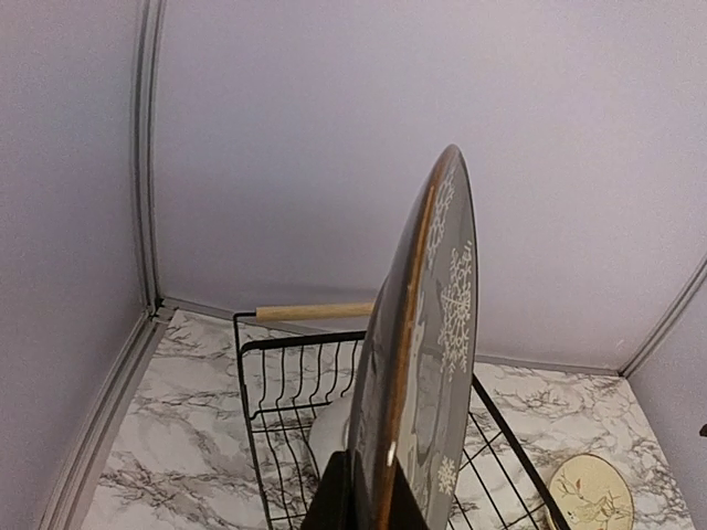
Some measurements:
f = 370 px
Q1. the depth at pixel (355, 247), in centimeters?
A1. 63 centimeters

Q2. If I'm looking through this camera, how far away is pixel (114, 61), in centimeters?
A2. 36 centimeters

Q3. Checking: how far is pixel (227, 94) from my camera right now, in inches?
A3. 19 inches

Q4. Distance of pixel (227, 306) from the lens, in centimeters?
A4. 70 centimeters

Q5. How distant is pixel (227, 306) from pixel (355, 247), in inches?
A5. 11 inches

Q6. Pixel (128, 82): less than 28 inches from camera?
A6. yes

